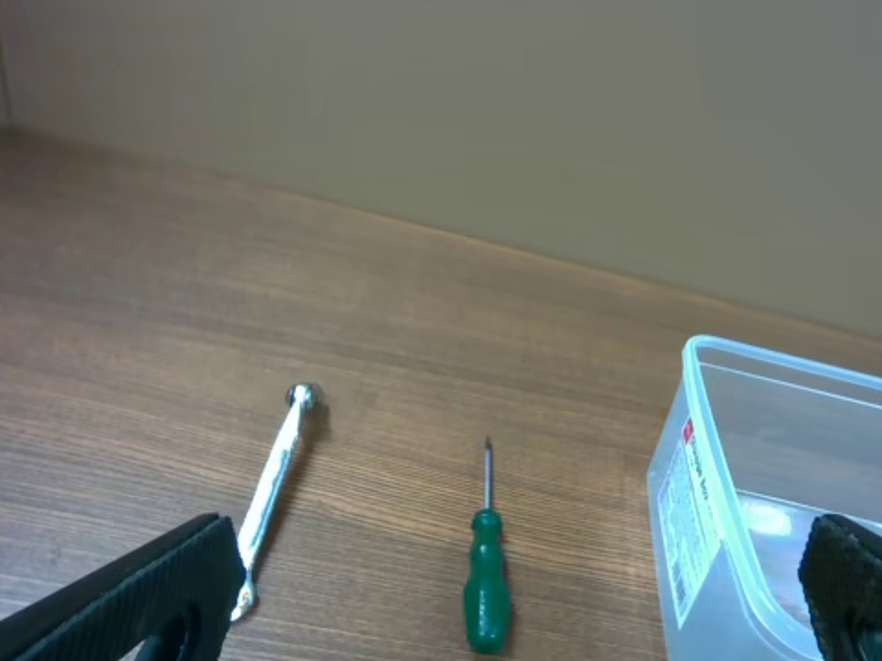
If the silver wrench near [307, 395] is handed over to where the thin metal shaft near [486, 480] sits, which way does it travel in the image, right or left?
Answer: right
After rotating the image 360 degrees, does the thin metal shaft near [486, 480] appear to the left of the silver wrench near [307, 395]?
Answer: no
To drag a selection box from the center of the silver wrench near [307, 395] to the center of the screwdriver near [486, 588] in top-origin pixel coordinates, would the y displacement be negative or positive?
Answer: positive
